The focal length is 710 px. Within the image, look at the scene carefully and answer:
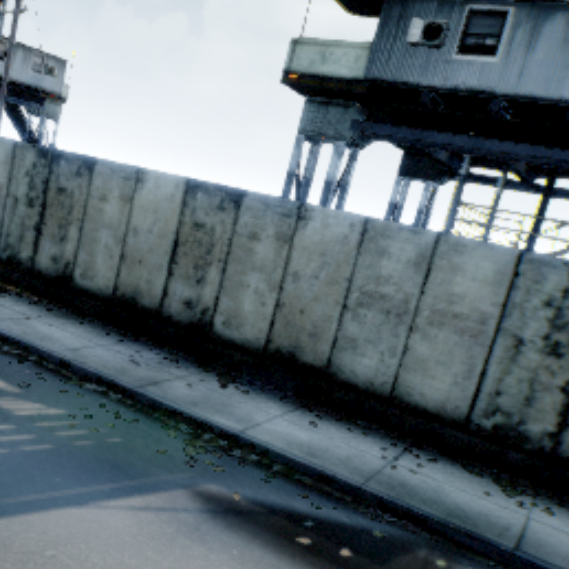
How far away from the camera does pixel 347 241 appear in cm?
1282

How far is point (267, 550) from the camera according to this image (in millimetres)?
7565

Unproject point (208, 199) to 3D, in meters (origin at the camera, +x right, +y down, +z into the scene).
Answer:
(-1.56, -1.64, 13.87)

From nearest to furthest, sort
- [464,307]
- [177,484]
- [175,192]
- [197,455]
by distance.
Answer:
[177,484] < [197,455] < [464,307] < [175,192]

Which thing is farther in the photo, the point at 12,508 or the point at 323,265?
the point at 323,265

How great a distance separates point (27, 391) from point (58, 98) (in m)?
32.3

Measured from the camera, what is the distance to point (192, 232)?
14007 millimetres

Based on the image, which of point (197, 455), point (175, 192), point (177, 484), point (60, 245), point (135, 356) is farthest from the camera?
point (60, 245)

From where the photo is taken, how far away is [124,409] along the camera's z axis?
34.7 feet

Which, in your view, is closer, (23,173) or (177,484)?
(177,484)

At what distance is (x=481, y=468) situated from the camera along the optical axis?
11803 millimetres

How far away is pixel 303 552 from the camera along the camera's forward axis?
7.77m

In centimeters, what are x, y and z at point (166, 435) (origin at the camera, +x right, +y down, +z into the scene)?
(-173, 219, 999)

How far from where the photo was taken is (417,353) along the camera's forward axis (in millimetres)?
12372

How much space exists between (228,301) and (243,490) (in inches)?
211

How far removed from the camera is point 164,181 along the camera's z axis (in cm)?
1426

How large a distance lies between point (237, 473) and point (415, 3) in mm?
11131

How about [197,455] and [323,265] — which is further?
[323,265]

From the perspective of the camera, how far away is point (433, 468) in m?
11.3

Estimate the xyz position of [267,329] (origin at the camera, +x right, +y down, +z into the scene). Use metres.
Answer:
(-0.39, 0.87, 13.41)

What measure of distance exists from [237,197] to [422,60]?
528 cm

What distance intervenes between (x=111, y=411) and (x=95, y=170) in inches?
258

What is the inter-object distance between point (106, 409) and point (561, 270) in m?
7.08
